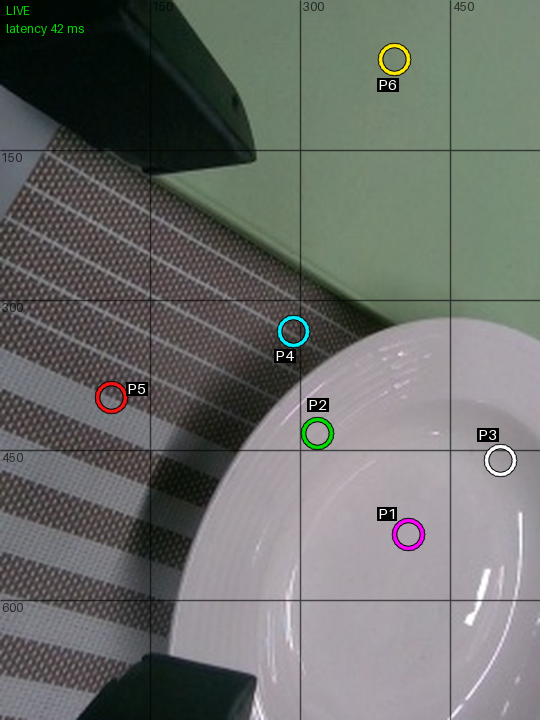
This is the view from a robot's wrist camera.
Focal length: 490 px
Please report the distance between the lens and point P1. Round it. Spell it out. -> Eight inches.
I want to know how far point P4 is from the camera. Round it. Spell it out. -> Eight inches.
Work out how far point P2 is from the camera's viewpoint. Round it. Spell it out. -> Six inches.
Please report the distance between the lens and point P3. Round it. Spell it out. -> Eight inches.
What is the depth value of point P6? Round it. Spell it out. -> Eight inches.
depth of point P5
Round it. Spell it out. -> Seven inches.
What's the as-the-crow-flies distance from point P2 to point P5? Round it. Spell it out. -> Three inches.
